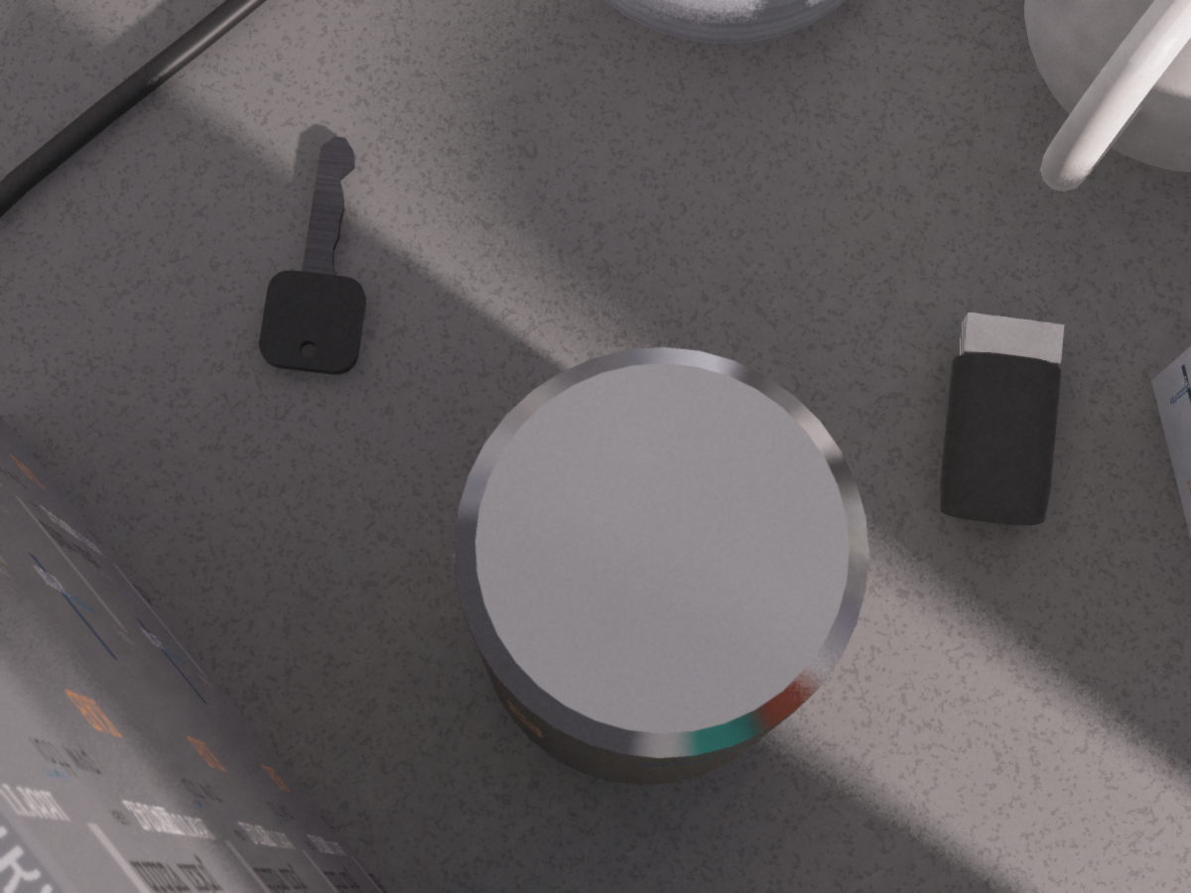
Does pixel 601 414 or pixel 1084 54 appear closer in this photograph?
pixel 601 414

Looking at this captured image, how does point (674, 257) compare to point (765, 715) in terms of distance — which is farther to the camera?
point (674, 257)

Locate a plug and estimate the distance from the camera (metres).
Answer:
[1001, 421], 0.473 metres

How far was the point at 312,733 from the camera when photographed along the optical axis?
0.476m

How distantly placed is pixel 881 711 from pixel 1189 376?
0.101 m

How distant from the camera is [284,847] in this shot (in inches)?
13.74

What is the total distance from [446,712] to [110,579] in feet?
0.285

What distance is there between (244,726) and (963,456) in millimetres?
168

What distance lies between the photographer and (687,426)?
378mm

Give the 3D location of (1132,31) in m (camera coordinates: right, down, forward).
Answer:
(0.105, -0.081, 0.414)

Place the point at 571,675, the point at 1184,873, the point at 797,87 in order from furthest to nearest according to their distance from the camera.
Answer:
the point at 797,87 → the point at 1184,873 → the point at 571,675

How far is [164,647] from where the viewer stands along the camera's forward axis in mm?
424

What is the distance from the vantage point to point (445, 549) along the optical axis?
48.4 cm

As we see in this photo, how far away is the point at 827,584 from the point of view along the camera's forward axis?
373 millimetres

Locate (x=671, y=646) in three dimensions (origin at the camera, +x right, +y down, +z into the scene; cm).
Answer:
(1.3, 3.5, 37.0)

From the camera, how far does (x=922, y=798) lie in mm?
474

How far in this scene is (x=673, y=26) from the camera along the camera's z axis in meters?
0.505

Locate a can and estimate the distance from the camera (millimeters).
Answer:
(659,562), 373 millimeters

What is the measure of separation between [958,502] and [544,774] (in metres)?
0.110
